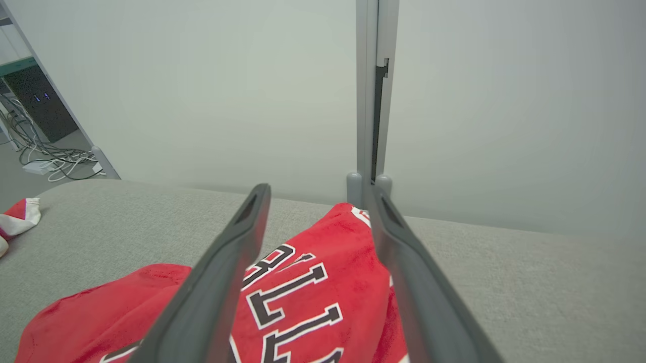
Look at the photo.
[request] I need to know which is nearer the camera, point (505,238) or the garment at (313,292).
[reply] The garment at (313,292), I think.
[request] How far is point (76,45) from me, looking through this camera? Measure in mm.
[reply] Roughly 650 mm.
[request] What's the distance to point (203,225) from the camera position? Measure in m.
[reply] I'd estimate 0.340 m.
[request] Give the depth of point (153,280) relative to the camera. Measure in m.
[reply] It's roughly 0.247 m from the lens.
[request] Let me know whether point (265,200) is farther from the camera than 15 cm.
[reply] no
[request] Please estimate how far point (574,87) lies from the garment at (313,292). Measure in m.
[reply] It comes to 0.511 m.
